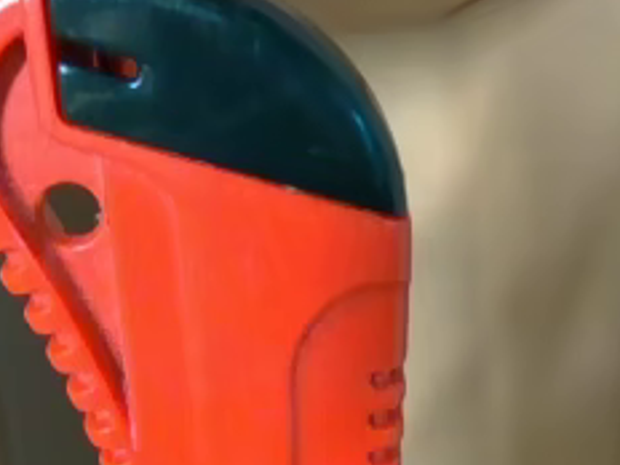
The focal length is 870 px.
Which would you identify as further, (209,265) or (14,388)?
(14,388)

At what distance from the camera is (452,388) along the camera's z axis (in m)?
0.236

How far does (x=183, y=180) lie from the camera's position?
0.064 metres

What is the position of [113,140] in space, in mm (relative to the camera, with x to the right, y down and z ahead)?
(-15, -7, 64)

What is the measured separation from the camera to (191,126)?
64 mm

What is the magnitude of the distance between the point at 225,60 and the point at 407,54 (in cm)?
17.2

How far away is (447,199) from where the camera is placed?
233mm

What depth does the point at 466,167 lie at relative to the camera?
0.765 feet

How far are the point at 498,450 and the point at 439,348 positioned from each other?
3.3cm

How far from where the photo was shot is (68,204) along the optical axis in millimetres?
69

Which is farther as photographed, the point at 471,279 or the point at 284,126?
the point at 471,279

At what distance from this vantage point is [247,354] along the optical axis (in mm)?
67

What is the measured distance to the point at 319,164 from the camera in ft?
0.213

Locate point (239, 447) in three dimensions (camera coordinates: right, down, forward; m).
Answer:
(-0.006, 0.017, 0.068)

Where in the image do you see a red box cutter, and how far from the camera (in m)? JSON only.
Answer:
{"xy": [241, 348], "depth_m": 0.066}

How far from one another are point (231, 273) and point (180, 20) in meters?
0.019
